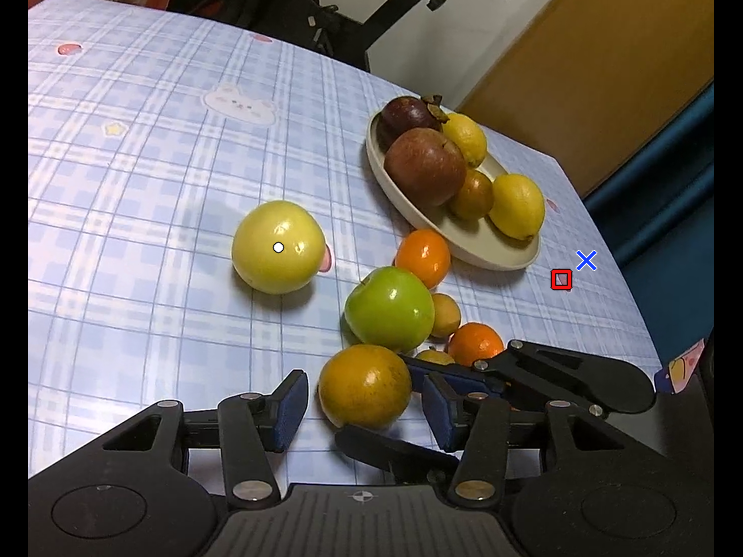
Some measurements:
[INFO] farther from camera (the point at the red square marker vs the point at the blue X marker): the point at the blue X marker
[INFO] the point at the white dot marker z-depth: 164 millimeters
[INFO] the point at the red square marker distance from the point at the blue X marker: 116 millimeters
